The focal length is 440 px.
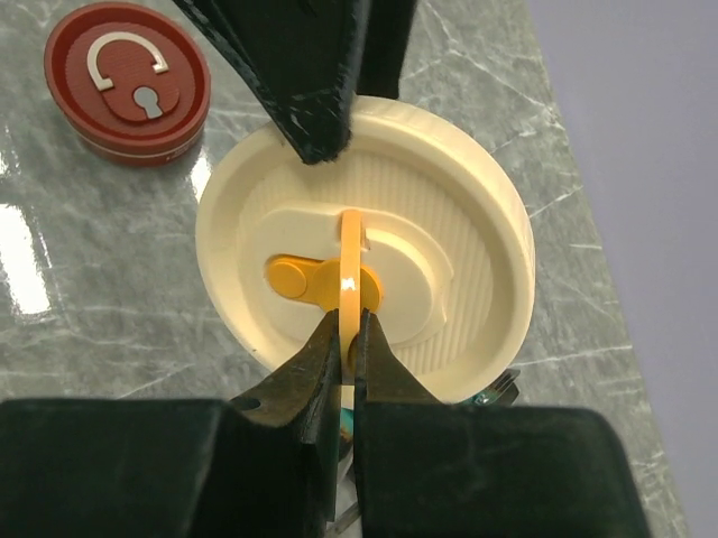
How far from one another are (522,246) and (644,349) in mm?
621

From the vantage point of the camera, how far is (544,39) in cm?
62.0

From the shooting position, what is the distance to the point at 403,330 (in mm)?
154

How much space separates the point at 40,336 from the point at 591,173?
0.662 meters

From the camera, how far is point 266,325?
0.546 feet

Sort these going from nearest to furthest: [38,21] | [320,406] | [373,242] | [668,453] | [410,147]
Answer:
1. [320,406]
2. [410,147]
3. [373,242]
4. [38,21]
5. [668,453]

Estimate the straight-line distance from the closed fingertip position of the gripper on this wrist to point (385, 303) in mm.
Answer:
13

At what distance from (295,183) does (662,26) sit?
22.14 inches

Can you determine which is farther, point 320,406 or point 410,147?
point 410,147

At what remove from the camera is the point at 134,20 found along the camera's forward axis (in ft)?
1.132

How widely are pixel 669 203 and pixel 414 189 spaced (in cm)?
54.7

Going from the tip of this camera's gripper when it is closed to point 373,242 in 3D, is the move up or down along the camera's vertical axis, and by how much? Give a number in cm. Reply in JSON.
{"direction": "up", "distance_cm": 2.6}

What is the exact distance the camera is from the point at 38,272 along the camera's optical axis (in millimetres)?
355

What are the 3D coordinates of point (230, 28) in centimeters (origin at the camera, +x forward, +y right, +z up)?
(10.2, -3.2, 5.6)

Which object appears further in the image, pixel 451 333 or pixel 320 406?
pixel 451 333

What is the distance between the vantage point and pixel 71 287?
36.3 cm

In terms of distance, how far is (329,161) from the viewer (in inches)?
5.07

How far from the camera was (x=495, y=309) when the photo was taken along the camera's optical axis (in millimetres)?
139

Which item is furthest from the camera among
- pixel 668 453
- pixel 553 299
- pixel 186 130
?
pixel 668 453

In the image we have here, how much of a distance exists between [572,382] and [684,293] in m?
0.180

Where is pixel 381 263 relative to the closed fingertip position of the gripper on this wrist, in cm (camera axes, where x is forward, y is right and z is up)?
(-0.6, 1.0, 1.9)

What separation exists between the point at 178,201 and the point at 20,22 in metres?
0.192

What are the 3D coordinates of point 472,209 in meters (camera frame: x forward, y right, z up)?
(0.125, 0.030, 0.016)

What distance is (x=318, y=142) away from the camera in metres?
0.115

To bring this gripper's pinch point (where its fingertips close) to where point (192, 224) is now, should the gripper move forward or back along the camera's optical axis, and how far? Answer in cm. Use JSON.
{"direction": "forward", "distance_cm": 25.8}

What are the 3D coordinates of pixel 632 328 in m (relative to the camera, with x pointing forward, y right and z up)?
(0.629, 0.381, -0.090)

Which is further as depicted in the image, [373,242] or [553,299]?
[553,299]
